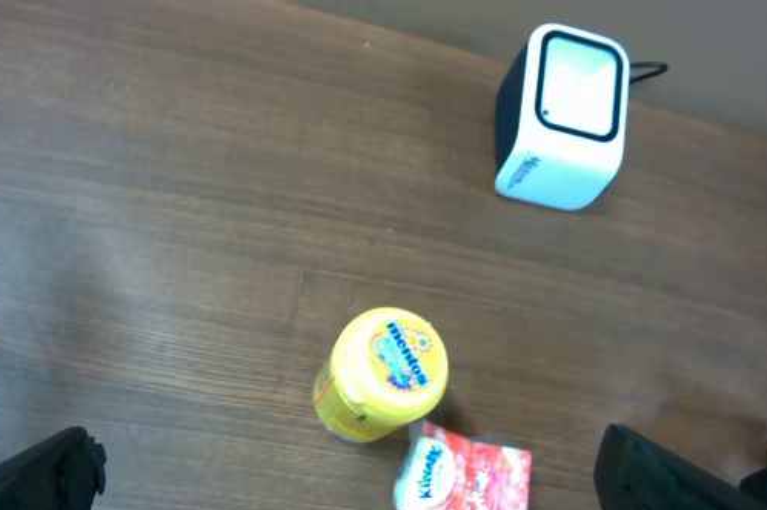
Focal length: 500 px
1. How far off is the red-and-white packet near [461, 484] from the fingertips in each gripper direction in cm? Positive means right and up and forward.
(6.5, -15.5, 12.9)
